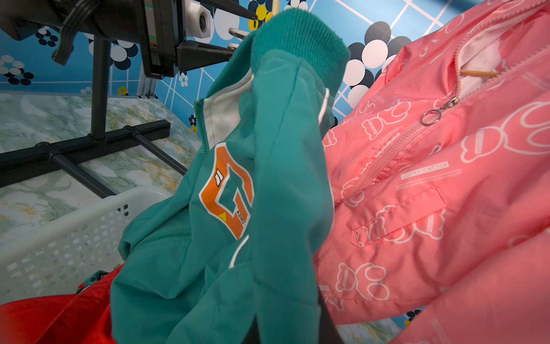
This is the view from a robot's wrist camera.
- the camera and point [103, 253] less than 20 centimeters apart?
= No.
